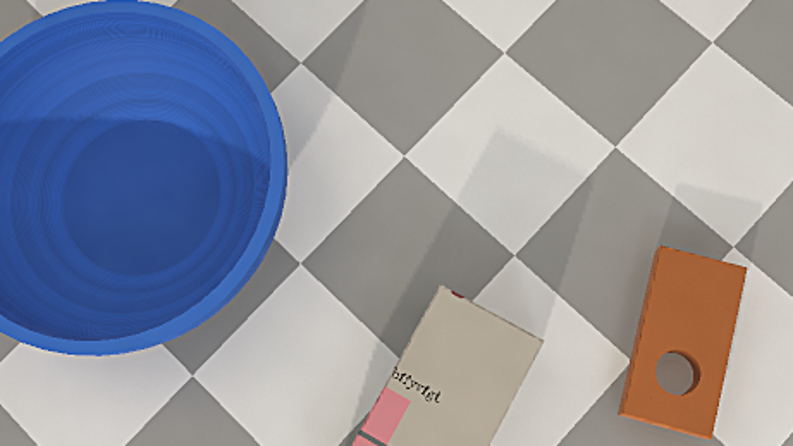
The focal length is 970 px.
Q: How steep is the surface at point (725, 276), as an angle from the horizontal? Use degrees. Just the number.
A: 0
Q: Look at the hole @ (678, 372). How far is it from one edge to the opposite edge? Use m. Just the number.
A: 0.016
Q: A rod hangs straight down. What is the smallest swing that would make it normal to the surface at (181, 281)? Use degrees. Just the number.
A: 32
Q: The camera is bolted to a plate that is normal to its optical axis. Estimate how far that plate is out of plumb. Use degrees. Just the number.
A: 77
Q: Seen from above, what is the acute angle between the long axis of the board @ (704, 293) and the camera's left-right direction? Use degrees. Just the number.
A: 74
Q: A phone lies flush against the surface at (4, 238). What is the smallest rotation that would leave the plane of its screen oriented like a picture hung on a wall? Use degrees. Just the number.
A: 44
